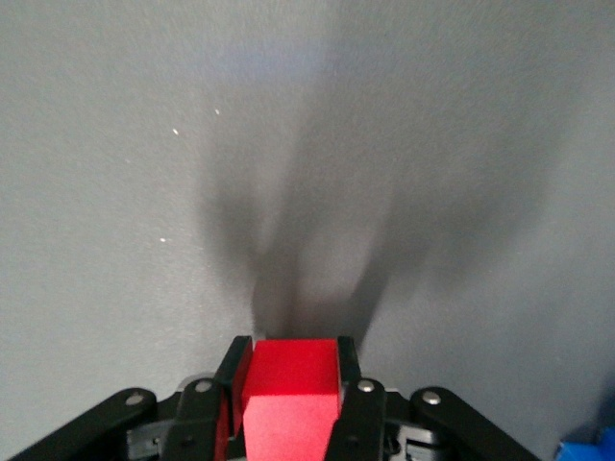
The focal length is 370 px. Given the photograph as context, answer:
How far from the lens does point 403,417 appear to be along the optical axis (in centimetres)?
10.8

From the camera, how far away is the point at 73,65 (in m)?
0.130

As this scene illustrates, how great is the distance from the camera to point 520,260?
0.512ft

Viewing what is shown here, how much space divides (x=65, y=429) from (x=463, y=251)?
14.7 centimetres

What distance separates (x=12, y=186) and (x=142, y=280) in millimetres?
60

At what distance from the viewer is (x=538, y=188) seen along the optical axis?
0.484 feet

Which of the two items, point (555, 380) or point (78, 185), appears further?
point (555, 380)

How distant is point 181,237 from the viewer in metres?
0.150

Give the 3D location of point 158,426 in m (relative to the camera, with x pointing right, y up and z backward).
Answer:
(-0.044, -0.056, -0.106)

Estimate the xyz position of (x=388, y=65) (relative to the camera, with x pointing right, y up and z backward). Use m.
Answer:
(0.028, 0.060, -0.133)

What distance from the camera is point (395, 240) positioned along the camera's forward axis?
15.2 centimetres

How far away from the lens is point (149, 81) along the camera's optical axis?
13.2cm

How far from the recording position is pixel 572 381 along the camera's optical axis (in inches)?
6.86

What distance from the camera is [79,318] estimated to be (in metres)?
0.159

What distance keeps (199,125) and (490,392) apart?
0.176 m

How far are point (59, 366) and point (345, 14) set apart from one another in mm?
188

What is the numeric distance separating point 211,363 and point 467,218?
0.416ft

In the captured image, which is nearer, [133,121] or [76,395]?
[133,121]

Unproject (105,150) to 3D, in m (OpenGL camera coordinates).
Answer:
(-0.077, 0.031, -0.139)

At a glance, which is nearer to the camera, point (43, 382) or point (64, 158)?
point (64, 158)

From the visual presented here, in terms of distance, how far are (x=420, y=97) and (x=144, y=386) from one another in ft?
0.560
